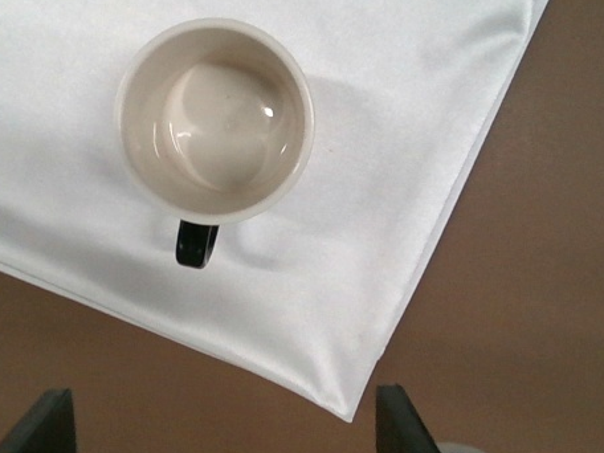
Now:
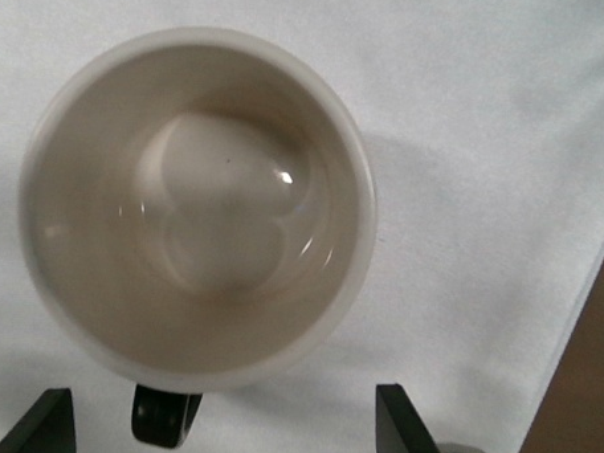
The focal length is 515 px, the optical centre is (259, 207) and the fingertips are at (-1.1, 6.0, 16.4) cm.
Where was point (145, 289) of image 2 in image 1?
[176, 180]
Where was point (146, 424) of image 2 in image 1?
[184, 253]
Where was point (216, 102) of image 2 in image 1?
[219, 57]
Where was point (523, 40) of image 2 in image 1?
[426, 15]
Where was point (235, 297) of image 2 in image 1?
[234, 188]
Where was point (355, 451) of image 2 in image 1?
[311, 288]
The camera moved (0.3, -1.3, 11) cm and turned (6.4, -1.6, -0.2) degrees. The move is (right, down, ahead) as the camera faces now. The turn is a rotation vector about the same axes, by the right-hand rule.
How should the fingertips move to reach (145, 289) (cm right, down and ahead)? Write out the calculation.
Match in image 1: (176, 180)
Lens distortion: small
Corrected for the turn = (176, 180) rotated by (-6.4, 1.6, 0.2) degrees = (191, 237)
Disparity in y = 237 - 289 = -52 px
Pixels from centre = 237 - 207 = 30 px
Depth = (focal length * move down - pixels from centre * move ahead) / disparity = (515 * (-1.3) - 30 * 11) / (-52) = (-669.5 - 330) / (-52) = -999.5 / (-52) = 19.2 cm
Right of the camera = (x - centre x) * depth / focal length = (145 - 259) * 19.2 / 515 = -4.3 cm
Down from the camera = (y - centre y) * depth / focal length = (289 - 207) * 19.2 / 515 = 3.1 cm
From the fingertips = (right, down, depth) - fingertips = (-4.3, 3.1, 19.2) - (-1.1, 6.0, 16.4) = (-3.2, -2.9, 2.8) cm
Between the fingers? no
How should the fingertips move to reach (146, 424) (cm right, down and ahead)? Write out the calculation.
Match in image 1: (184, 253)
Lens distortion: small
Corrected for the turn = (184, 253) rotated by (-6.4, 1.6, 0.2) degrees = (197, 311)
Disparity in y = 311 - 424 = -113 px
Pixels from centre = 311 - 207 = 104 px
Depth = (focal length * move down - pixels from centre * move ahead) / disparity = (515 * (-1.3) - 104 * 11) / (-113) = (-669.5 - 1144) / (-113) = -1813.5 / (-113) = 16.0 cm
Right of the camera = (x - centre x) * depth / focal length = (146 - 259) * 16.0 / 515 = -3.5 cm
Down from the camera = (y - centre y) * depth / focal length = (424 - 207) * 16.0 / 515 = 6.7 cm
From the fingertips = (right, down, depth) - fingertips = (-3.5, 6.7, 16.0) - (-1.1, 6.0, 16.4) = (-2.4, 0.7, -0.4) cm
Between the fingers? maybe
